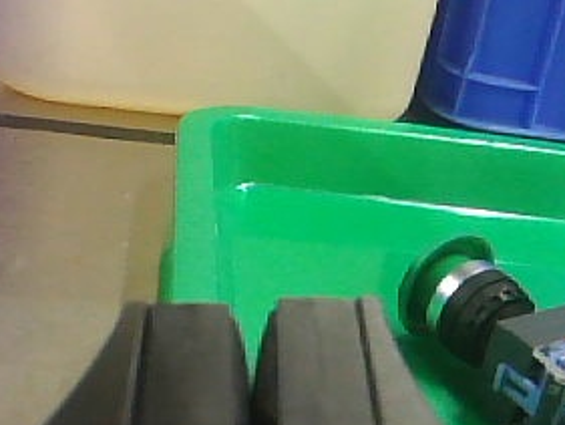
(1) How far is the spot at pixel column 139, row 113 from me, looking through this camera?
Solution: 479 millimeters
(2) depth of the spot at pixel column 549, row 192 relative to the green button at column 455, row 285, how much more
Solution: 123 millimeters
(3) Is the spot at pixel column 459, row 285 more than 720 millimeters from where the picture was taken? (Y/N)
Solution: N
(4) Does the spot at pixel column 413, row 220 or the spot at pixel column 224, row 419 sit farther from the camera?
Solution: the spot at pixel column 413, row 220
(5) Does the spot at pixel column 374, row 216 fall at a range of less than 700 millimeters from the camera? (Y/N)
Solution: Y
(6) Distance of the spot at pixel column 200, row 9 from the lens?
Solution: 452 millimeters
